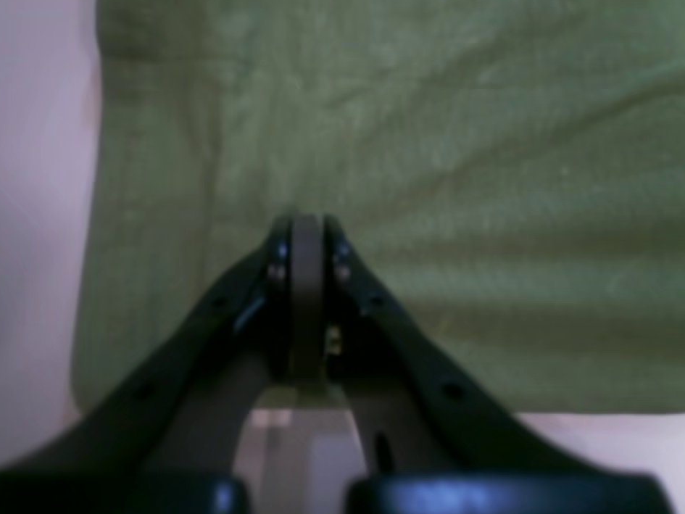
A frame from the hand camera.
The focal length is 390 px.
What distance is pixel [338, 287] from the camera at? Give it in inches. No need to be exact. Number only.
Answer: 4
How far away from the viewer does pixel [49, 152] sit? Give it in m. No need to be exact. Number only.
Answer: 0.12
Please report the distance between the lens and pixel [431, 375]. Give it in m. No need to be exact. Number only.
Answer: 0.07
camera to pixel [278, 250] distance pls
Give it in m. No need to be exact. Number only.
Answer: 0.10
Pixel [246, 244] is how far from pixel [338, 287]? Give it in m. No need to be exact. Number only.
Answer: 0.06
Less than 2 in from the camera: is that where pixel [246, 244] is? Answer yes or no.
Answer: no
